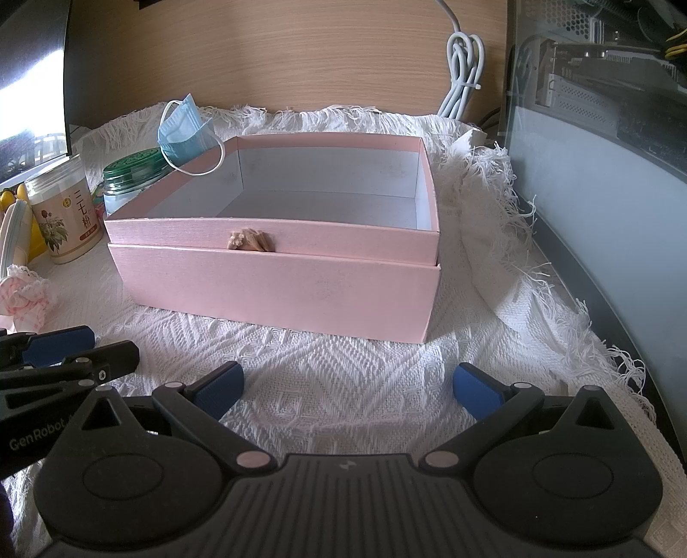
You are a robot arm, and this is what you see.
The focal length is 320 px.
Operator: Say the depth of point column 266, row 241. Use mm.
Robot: The depth is 146 mm.
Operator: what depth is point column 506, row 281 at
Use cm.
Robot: Somewhere near 18 cm.
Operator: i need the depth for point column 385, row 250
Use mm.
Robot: About 139 mm from the camera.
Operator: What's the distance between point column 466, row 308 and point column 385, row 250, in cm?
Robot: Somewhere around 8 cm.
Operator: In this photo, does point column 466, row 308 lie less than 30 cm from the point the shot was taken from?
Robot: Yep.
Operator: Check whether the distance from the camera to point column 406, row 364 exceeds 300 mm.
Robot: Nope.
